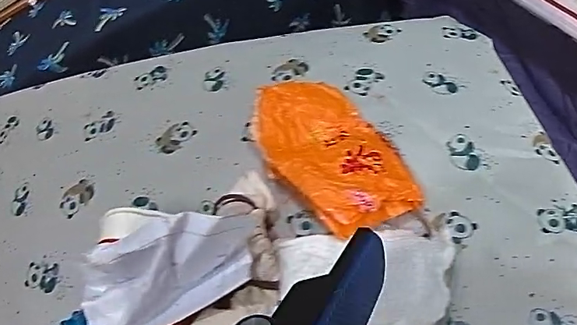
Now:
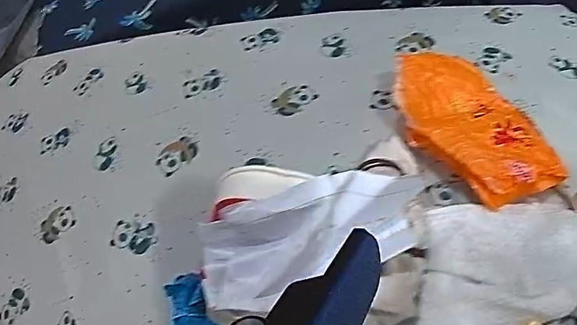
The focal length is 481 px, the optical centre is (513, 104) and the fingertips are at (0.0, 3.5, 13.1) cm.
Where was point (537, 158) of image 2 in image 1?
[384, 185]
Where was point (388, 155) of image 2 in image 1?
[244, 189]
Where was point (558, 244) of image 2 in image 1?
[404, 273]
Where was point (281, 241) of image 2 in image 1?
[136, 279]
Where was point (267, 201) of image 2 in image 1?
[119, 243]
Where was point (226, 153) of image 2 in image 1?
[117, 193]
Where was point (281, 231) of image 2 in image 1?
[135, 269]
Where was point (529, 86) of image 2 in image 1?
[399, 107]
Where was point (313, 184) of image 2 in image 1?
[152, 225]
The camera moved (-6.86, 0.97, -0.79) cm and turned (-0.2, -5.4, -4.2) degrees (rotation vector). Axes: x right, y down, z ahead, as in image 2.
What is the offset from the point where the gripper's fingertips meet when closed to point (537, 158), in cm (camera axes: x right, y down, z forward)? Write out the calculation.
Match in image 1: (384, 185)
Lens distortion: small
Corrected for the turn = (384, 185) rotated by (0.2, 5.4, 4.2) degrees = (426, 174)
Disparity in x = 426 - 537 = -111 px
Pixels from centre = 426 - 513 = -87 px
Depth = (focal length * move right - pixels from centre * move ahead) / disparity = (481 * (-6.86) - (-87) * (-0.79)) / (-111) = (-3299.66 - 68.73) / (-111) = -3368.39 / (-111) = 30.3 cm
Right of the camera = (x - centre x) * depth / focal length = (537 - 513) * 30.3 / 481 = 1.5 cm
Down from the camera = (y - centre y) * depth / focal length = (158 - 104) * 30.3 / 481 = 3.4 cm
From the fingertips = (right, down, depth) - fingertips = (1.5, 3.4, 30.3) - (0.0, 3.5, 13.1) = (1.5, -0.1, 17.2) cm
Between the fingers? no
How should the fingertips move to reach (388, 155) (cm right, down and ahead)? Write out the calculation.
Match in image 1: (244, 189)
Lens distortion: too large to triangulate
Depth: about 28.5 cm
Right of the camera: about -7.6 cm
Down from the camera: about 3.1 cm
From the fingertips = (right, down, depth) - fingertips = (-7.6, 3.1, 28.5) - (0.0, 3.5, 13.1) = (-7.6, -0.4, 15.4) cm
Between the fingers? no
